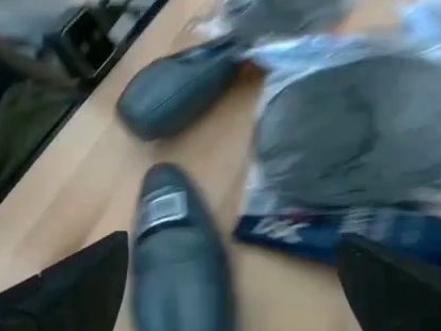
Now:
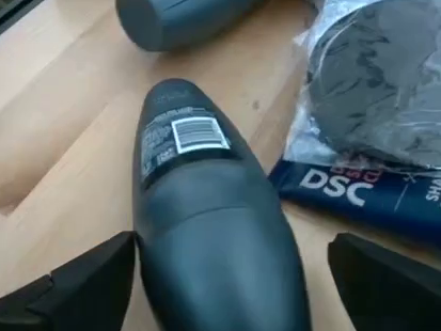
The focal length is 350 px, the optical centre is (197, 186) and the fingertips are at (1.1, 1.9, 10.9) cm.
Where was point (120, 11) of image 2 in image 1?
[122, 116]
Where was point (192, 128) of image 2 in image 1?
[163, 205]
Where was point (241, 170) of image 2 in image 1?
[189, 234]
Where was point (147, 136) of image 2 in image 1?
[142, 208]
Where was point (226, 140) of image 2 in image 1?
[184, 211]
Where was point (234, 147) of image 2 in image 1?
[189, 216]
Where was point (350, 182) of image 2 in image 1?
[291, 223]
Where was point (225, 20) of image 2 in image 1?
[200, 105]
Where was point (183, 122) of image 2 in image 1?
[158, 200]
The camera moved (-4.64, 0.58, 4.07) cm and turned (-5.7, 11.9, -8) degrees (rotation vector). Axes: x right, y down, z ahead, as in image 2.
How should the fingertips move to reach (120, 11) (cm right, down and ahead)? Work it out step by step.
In image 1: (122, 116)
Lens distortion: small
Without the rotation = (122, 116) rotated by (5.7, -11.9, 8) degrees = (53, 57)
Disparity in x = 53 − 120 = -67 px
Pixels from centre = 53 − 197 = -144 px
Depth = (focal length × move right − pixels from centre × move ahead) / disparity = (350 × (-4.64) − (-144) × 4.07) / (-67) = (-1624 − (-586.08)) / (-67) = -1037.92 / (-67) = 15.5 cm
Right of the camera = (x − centre x) × depth / focal length = (120 − 197) × 15.5 / 350 = -3.4 cm
Down from the camera = (y − centre y) × depth / focal length = (11 − 186) × 15.5 / 350 = -7.8 cm
From the fingertips = (right, down, depth) − fingertips = (-3.4, -7.8, 15.5) − (1.1, 1.9, 10.9) = (-4.5, -9.7, 4.6) cm
Between the fingers? no
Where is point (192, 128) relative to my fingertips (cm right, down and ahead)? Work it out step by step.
In image 1: (163, 205)
Lens distortion: small
Without the rotation = (163, 205) rotated by (5.7, -11.9, 8) degrees = (87, 160)
Disparity in x = 87 − 192 = -105 px
Pixels from centre = 87 − 197 = -110 px
Depth = (focal length × move right − pixels from centre × move ahead) / disparity = (350 × (-4.64) − (-110) × 4.07) / (-105) = (-1624 − (-447.7)) / (-105) = -1176.3 / (-105) = 11.2 cm
Right of the camera = (x − centre x) × depth / focal length = (192 − 197) × 11.2 / 350 = -0.2 cm
Down from the camera = (y − centre y) × depth / focal length = (128 − 186) × 11.2 / 350 = -1.9 cm
From the fingertips = (right, down, depth) − fingertips = (-0.2, -1.9, 11.2) − (1.1, 1.9, 10.9) = (-1.3, -3.8, 0.3) cm
Between the fingers? no
